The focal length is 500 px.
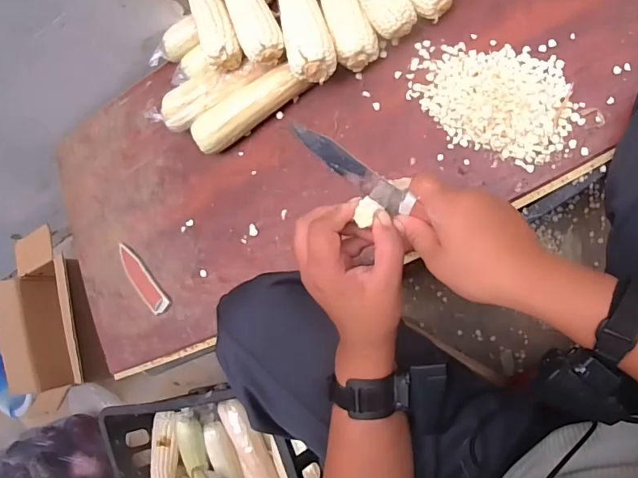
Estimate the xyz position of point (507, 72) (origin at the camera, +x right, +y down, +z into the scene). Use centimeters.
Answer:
(20.5, -18.0, 49.3)

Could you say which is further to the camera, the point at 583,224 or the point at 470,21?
the point at 583,224

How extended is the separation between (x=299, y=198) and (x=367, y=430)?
0.292 metres

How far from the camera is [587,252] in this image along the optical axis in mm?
711

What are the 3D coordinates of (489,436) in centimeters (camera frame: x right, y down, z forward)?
(16.1, 20.4, 44.8)

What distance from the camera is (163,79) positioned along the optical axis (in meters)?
0.686

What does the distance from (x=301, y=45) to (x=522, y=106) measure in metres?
0.251

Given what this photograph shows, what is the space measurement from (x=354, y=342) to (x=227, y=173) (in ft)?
1.069

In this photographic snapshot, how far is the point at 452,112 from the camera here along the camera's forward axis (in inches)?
20.25

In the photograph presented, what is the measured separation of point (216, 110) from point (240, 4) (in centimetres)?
13.2

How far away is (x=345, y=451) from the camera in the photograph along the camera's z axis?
1.346 ft

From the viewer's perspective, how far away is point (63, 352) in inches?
35.72

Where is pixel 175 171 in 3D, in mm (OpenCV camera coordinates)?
(-200, -88, 664)

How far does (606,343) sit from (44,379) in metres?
1.034

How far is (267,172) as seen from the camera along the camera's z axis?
1.981 ft

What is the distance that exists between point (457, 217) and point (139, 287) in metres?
0.495

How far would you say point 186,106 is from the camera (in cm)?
60.2

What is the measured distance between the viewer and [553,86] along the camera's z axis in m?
0.475

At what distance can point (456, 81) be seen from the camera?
51.7 centimetres
